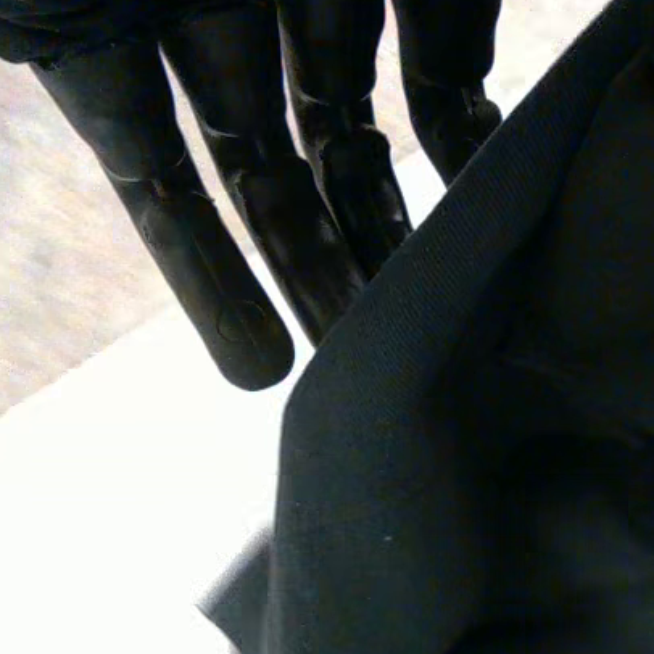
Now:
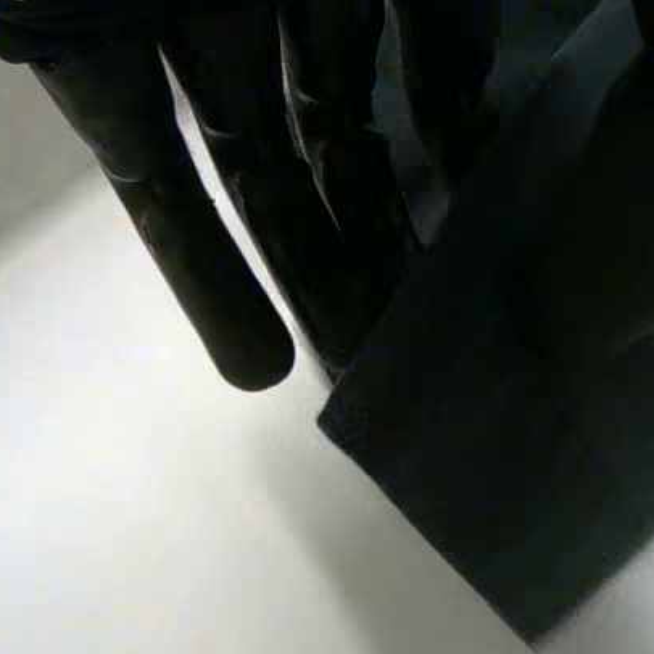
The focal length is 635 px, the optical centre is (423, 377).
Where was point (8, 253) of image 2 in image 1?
[99, 352]
